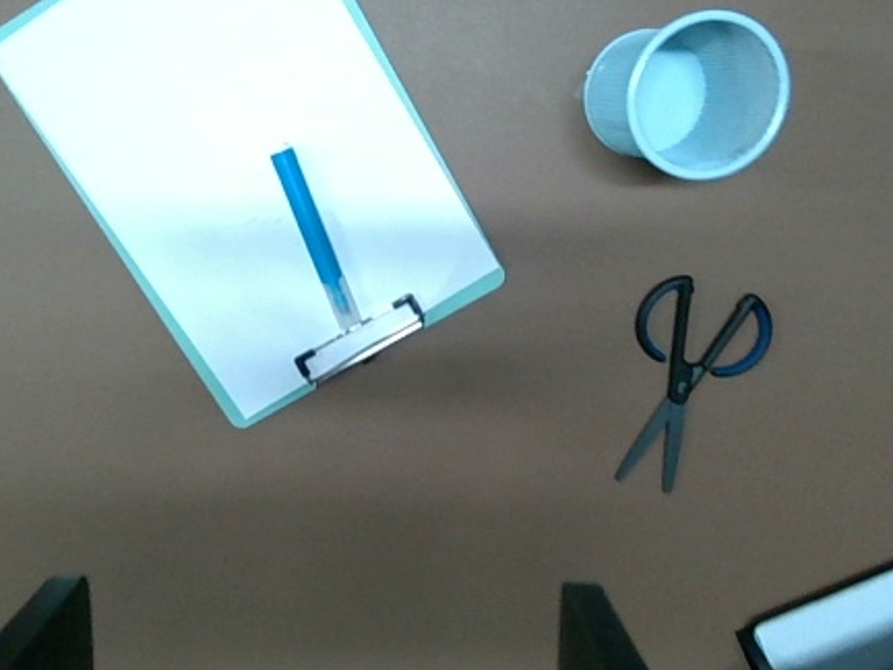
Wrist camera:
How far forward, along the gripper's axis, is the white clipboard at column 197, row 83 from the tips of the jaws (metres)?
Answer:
0.377 meters
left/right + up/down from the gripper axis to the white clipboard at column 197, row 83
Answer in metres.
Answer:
left by 0.108 meters, up by 0.165 meters
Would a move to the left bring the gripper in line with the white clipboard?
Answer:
yes
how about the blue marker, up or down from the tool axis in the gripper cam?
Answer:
up
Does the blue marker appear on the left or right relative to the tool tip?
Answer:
left
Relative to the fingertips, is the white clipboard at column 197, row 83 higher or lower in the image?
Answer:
higher
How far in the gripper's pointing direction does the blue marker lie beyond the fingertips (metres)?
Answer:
0.379 meters
